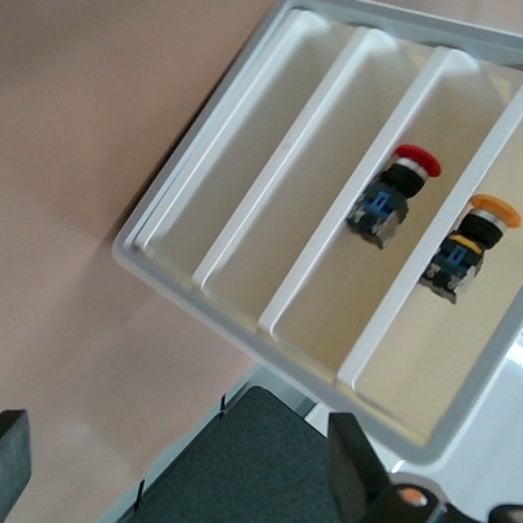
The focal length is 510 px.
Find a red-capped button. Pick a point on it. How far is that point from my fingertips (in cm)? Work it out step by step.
Where the fingertips would meet: at (178, 440), depth ≈ 16.4 cm
Red-capped button: at (407, 151), depth ≈ 38.0 cm
Forward = object depth - fingertip depth = 38.0 - 16.4 = 21.6 cm
Right of the fingertips ≈ 15.9 cm
Down from the fingertips ≈ -13.6 cm
Straight-line distance = sqrt(forward^2 + right^2 + down^2) = sqrt(21.6^2 + 15.9^2 + (-13.6)^2) = 30.1 cm
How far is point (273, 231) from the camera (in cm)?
39.8
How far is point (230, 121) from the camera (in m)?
0.43
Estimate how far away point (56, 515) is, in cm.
62.1
